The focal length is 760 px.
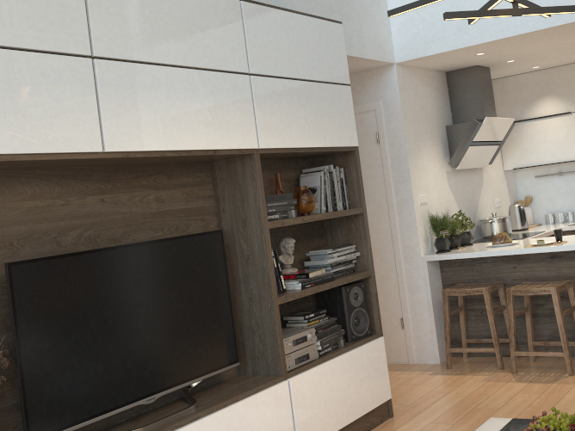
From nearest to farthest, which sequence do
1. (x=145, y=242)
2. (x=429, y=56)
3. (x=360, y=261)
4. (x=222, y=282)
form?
(x=145, y=242), (x=222, y=282), (x=360, y=261), (x=429, y=56)

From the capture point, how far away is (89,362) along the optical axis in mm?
3233

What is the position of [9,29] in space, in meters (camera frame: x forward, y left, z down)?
(2.84, 1.01, -0.68)

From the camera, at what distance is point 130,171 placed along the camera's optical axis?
3.67 metres

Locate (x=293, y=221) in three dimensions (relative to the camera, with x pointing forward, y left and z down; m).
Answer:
(4.14, -0.03, 0.03)

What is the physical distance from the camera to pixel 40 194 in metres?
3.28

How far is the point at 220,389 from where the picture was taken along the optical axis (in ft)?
12.7

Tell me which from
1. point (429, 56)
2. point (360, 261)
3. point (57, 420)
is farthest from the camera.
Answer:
point (429, 56)

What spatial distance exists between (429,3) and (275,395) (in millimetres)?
2032

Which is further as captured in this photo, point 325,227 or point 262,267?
point 325,227

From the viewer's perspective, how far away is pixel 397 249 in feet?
20.0

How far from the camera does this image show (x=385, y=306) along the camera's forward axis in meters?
6.24

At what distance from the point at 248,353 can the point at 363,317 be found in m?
0.91

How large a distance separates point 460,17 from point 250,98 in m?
1.44

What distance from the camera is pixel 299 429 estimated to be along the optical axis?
3985mm

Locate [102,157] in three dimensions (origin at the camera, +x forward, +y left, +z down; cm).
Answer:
(314, 75, -24)

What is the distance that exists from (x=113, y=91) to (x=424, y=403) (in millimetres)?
2959

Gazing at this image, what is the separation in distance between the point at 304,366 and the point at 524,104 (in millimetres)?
4500

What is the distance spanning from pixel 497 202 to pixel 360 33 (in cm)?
268

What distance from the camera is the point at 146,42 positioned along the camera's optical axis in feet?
11.1

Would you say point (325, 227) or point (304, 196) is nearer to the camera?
point (304, 196)

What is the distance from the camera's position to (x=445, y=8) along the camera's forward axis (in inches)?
224

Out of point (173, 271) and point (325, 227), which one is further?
point (325, 227)
